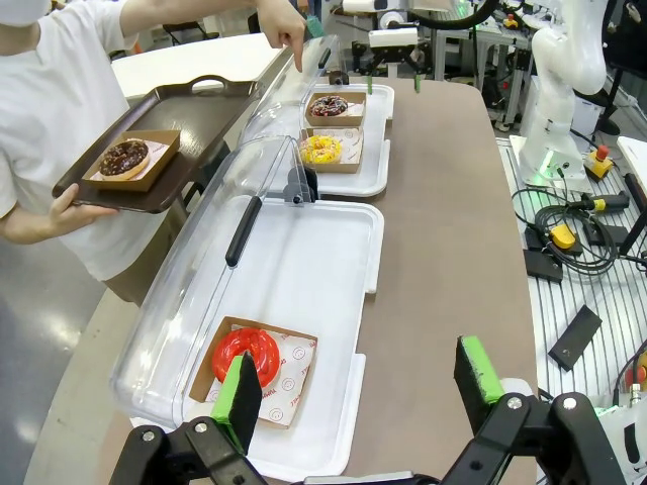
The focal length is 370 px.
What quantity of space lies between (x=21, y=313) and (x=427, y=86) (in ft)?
7.75

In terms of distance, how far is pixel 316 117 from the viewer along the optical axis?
0.83 metres

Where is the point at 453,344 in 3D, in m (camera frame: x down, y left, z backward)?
(0.137, -0.185, -0.486)

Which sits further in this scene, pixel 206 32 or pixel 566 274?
pixel 206 32

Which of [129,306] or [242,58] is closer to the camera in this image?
[242,58]

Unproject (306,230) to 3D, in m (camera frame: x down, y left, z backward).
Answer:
(-0.028, 0.027, -0.630)

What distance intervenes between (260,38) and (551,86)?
124.4 cm

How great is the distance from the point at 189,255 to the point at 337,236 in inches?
10.90

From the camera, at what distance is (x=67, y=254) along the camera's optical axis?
1901 mm

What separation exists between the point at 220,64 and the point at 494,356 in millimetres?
1380

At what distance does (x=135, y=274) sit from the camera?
0.78m

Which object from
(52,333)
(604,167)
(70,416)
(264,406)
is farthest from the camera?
(52,333)

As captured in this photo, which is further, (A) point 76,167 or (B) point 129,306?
(B) point 129,306

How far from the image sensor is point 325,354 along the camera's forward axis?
487 millimetres

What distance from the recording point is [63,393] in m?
1.33

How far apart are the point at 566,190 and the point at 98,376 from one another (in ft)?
6.32

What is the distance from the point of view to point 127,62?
1581 millimetres

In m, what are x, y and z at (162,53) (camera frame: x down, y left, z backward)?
(-0.983, 0.810, -1.551)

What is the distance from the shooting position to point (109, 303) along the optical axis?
1650 millimetres

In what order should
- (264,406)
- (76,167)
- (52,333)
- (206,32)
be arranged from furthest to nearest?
(206,32)
(52,333)
(76,167)
(264,406)

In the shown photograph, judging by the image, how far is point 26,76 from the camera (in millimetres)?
413

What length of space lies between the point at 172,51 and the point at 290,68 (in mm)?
1239

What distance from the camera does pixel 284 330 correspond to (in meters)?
0.49
